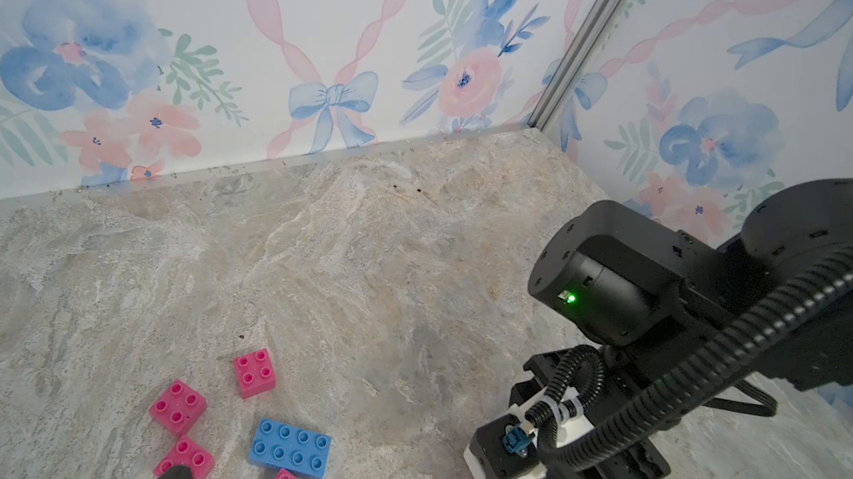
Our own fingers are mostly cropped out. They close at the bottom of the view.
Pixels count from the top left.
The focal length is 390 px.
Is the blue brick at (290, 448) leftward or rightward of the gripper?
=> left
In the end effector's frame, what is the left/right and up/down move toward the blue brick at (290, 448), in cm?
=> left 6.7 / down 19.2
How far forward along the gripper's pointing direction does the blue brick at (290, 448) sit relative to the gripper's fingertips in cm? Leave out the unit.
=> 16.1
